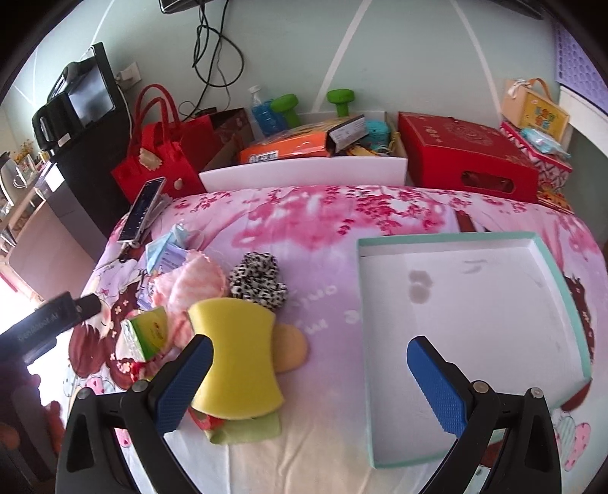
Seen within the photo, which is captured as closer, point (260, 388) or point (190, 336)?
point (260, 388)

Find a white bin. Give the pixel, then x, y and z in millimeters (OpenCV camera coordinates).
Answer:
(304, 173), at (-7, -172, 402)

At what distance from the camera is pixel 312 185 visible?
416 millimetres

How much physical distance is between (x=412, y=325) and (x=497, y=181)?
1.370 ft

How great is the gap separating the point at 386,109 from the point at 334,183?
14.25 inches

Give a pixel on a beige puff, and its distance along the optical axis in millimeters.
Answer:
(290, 347), 213 millimeters

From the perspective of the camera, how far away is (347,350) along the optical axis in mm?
219

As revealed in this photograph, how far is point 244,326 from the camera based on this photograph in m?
0.184

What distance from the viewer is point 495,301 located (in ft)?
0.692

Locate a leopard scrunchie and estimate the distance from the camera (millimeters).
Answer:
(258, 281), 257 millimeters

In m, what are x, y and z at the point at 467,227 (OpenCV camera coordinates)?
(0.236, -0.060, 0.285)

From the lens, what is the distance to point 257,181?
0.428m

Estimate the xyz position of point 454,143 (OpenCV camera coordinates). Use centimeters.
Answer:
(30.6, -25.9, 36.6)

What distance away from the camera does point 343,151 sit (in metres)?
0.403

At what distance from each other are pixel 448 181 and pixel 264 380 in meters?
0.471

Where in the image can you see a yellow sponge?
(237, 357)

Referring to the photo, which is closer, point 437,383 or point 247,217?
point 437,383

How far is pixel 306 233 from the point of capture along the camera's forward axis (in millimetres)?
322

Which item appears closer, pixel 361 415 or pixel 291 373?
pixel 361 415

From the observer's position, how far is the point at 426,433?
15.2cm

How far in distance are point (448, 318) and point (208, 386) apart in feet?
0.776
